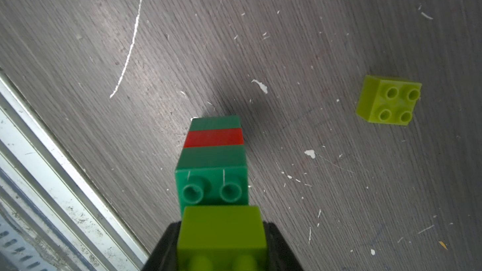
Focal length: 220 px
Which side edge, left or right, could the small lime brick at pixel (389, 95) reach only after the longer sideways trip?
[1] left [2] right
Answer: [1]
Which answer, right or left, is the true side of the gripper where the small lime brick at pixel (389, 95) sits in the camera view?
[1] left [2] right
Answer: [2]
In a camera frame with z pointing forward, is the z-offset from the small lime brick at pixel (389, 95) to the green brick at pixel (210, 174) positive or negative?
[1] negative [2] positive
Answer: [1]
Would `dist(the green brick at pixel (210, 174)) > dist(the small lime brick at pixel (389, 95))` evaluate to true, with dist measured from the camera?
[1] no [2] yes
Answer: [1]
